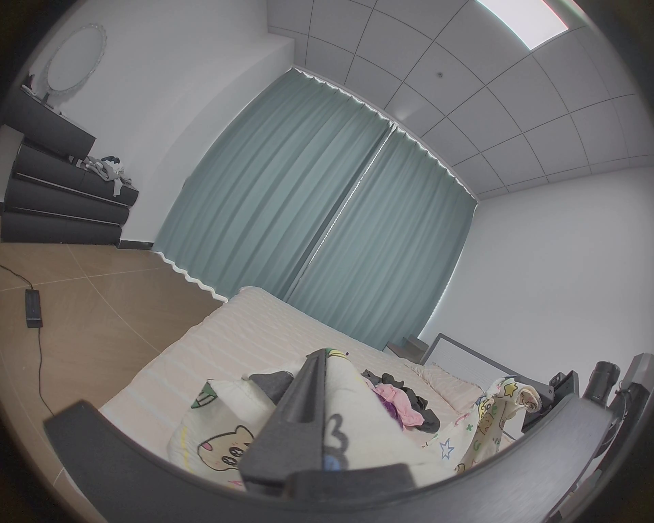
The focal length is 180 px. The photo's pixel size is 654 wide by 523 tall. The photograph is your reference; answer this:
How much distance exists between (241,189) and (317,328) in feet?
4.928

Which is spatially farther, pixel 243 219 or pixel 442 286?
pixel 442 286

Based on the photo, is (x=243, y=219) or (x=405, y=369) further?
(x=243, y=219)

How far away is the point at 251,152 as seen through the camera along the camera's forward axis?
1584mm

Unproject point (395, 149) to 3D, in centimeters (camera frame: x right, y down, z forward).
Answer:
(85.0, -136.1, 183.0)

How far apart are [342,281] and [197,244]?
5.108 feet

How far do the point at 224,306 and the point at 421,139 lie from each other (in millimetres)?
2715

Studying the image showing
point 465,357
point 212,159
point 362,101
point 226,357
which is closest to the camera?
point 226,357

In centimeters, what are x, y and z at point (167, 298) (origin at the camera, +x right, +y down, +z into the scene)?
(-121.9, 28.5, 105.8)

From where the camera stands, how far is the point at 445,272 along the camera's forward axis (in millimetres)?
2019

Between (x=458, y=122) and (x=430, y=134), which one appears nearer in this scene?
(x=458, y=122)

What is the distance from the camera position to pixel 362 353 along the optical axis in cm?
121.2

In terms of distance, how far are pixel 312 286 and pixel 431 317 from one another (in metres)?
1.587

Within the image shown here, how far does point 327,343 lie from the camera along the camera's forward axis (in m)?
1.058

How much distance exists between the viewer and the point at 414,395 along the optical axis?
71.4cm

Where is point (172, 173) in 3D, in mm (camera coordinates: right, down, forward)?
(-1446, -829, 1216)

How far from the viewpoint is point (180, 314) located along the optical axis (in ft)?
3.322

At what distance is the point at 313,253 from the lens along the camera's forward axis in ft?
5.578

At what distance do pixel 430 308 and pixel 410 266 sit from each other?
2.148 feet

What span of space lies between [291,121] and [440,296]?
2783 millimetres

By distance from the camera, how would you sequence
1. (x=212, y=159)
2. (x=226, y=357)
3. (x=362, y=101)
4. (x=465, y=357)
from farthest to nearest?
(x=362, y=101), (x=212, y=159), (x=465, y=357), (x=226, y=357)

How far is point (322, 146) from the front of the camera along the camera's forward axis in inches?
66.70

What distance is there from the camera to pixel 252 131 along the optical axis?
1.559m
